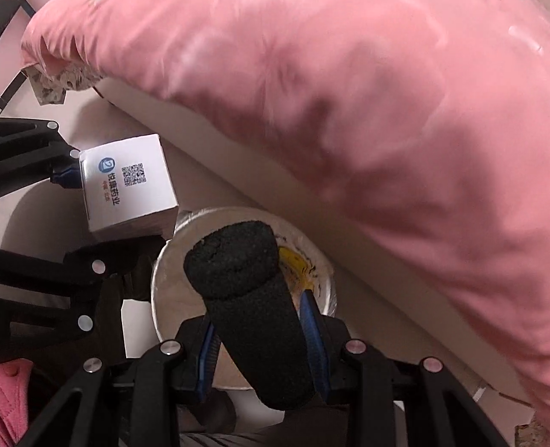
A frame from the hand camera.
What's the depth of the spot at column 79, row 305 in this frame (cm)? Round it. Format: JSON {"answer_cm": 9}
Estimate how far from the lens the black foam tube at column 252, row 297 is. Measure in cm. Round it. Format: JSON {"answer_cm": 8}
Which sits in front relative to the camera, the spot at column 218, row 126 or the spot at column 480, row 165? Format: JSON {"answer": "spot at column 480, row 165"}
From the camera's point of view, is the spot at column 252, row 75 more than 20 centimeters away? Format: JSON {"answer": false}
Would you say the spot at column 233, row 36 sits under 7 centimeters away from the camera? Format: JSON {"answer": false}
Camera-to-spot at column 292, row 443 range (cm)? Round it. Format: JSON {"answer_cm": 19}
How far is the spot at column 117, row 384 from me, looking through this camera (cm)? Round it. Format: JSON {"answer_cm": 6}
